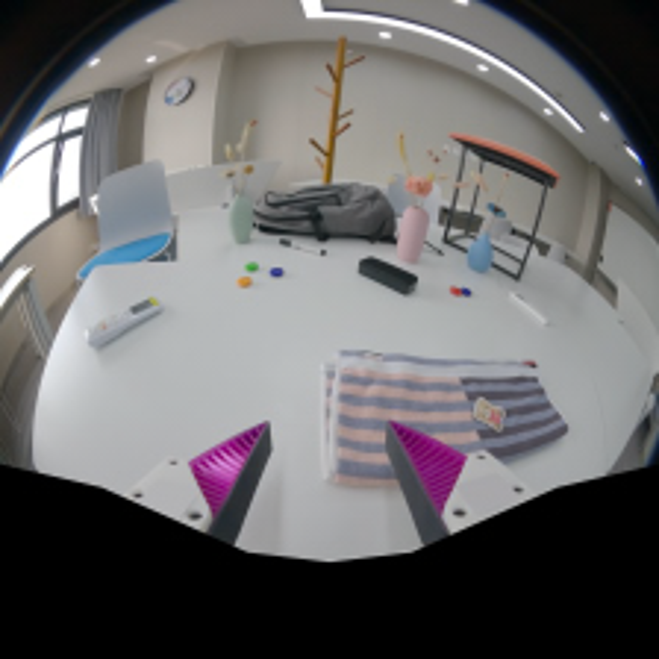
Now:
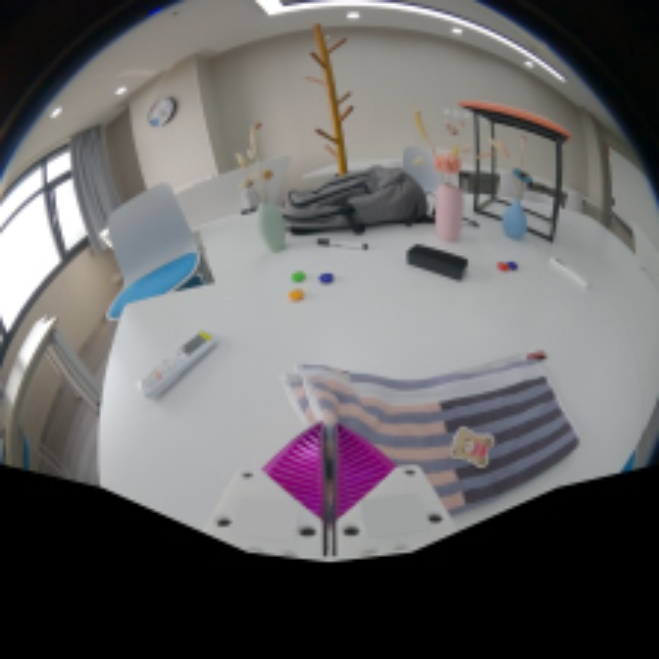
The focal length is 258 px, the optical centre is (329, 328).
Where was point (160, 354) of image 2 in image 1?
[111, 312]
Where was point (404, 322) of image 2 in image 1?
[339, 320]
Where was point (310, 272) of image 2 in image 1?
[263, 264]
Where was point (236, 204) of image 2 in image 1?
[220, 198]
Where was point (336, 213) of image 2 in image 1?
[304, 218]
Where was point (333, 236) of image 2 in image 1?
[297, 239]
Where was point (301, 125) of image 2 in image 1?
[302, 134]
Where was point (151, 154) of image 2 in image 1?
[157, 131]
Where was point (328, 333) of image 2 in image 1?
[263, 318]
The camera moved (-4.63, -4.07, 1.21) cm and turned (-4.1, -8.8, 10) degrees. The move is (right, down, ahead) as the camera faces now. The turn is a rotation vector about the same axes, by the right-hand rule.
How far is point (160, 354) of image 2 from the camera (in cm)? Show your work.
Same point in image 1: (111, 312)
Lens distortion: too large to triangulate
Depth by eye ≈ 42.8 cm
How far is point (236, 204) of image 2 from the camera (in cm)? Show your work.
Same point in image 1: (220, 198)
Lens distortion: too large to triangulate
Depth by eye ≈ 145.2 cm
